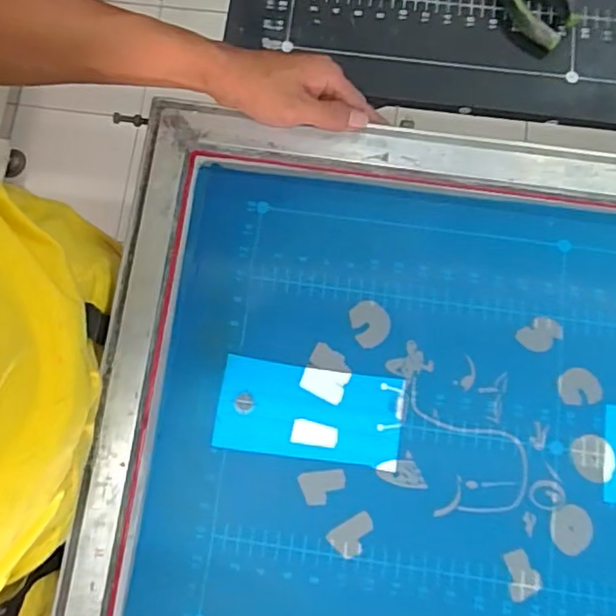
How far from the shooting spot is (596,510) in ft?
1.566

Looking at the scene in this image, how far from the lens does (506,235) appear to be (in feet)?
1.630

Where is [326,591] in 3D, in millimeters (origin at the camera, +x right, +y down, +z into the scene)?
(12, 205, 467)

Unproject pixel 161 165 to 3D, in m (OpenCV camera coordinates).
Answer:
(-0.120, -0.118, 0.472)

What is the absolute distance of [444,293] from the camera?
1.610ft

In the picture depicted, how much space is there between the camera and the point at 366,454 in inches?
18.80

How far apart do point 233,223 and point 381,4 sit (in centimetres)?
24.4

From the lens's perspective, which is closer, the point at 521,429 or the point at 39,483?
the point at 39,483

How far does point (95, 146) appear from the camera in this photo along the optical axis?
1.459 m

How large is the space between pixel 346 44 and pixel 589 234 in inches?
10.36

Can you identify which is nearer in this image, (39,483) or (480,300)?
(39,483)

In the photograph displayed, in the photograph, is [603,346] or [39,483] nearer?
[39,483]

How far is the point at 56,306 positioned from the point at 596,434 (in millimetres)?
402

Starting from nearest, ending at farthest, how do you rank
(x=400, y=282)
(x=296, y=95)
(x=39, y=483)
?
(x=39, y=483) < (x=296, y=95) < (x=400, y=282)

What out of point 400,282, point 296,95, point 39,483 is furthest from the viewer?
point 400,282

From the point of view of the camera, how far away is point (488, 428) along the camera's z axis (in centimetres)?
48.2

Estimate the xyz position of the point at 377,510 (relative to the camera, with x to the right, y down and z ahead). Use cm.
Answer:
(5.1, 14.9, 47.5)

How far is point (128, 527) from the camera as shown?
467mm

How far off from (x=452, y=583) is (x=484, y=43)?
442mm

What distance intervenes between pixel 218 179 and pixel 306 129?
0.281ft

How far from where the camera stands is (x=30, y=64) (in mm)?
394

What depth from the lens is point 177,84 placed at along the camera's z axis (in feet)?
1.440

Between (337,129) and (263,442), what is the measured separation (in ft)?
0.835
